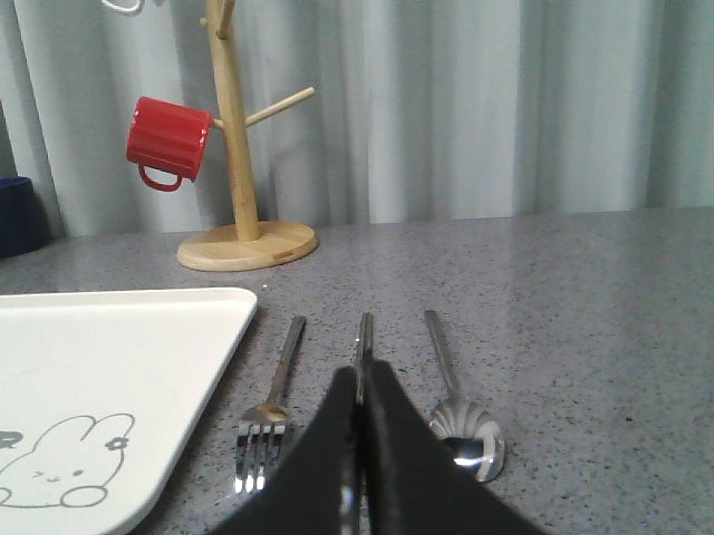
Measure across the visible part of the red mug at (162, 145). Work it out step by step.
Actual span: about 6.7 cm
Opposite edges: (129, 137), (202, 155)
Apparent span = sqrt((202 - 129)^2 + (155 - 137)^2) = 75 px
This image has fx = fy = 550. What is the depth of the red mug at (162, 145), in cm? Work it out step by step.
Distance from the camera = focal length * actual span / apparent span = 550 * 6.7 / 75 = 49.1 cm
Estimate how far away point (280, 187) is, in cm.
67.5
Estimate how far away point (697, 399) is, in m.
0.299
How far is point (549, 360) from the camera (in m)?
0.346
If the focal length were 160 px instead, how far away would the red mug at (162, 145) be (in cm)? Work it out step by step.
Distance from the camera = focal length * actual span / apparent span = 160 * 6.7 / 75 = 14.3 cm
